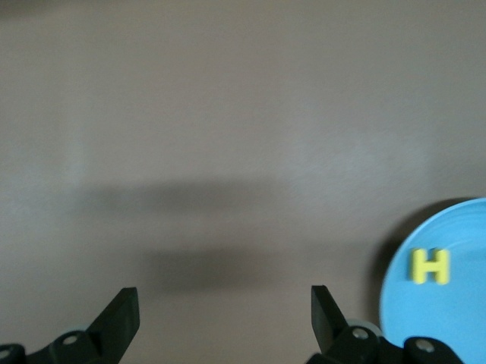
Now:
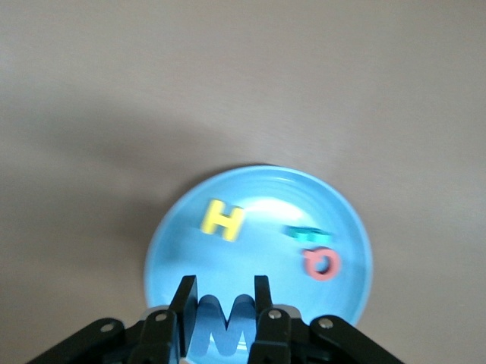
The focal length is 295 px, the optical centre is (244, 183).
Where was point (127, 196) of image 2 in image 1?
[332, 274]
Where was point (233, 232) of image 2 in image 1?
[444, 274]
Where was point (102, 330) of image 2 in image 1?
on the gripper
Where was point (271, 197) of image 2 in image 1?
[466, 229]
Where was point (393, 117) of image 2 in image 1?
out of view
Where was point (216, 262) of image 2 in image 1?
[438, 308]
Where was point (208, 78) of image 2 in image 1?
[361, 148]
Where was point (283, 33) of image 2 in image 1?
[409, 83]
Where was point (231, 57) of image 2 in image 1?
[373, 122]
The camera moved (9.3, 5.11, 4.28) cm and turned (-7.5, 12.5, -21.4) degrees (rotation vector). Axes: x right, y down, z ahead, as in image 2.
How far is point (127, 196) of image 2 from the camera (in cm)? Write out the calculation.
In image 1: (332, 274)
Lens distortion: small
Without the rotation = (332, 274) rotated by (7.5, -12.5, 21.4) degrees = (235, 244)
Shift in x = 235 - 127 = 108 px
Pixels from centre = 235 - 244 = -9 px
Depth = (focal length * move right - pixels from centre * move ahead) / shift = (295 * 9.3 - (-9) * 4.28) / 108 = (2743.5 - (-38.52)) / 108 = 2782.02 / 108 = 25.8 cm
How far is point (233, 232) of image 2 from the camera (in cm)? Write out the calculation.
In image 1: (444, 274)
Lens distortion: small
Without the rotation = (444, 274) rotated by (7.5, -12.5, 21.4) degrees = (324, 273)
Shift in x = 324 - 233 = 91 px
Pixels from centre = 324 - 244 = 80 px
Depth = (focal length * move right - pixels from centre * move ahead) / shift = (295 * 9.3 - 80 * 4.28) / 91 = (2743.5 - 342.4) / 91 = 2401.1 / 91 = 26.4 cm
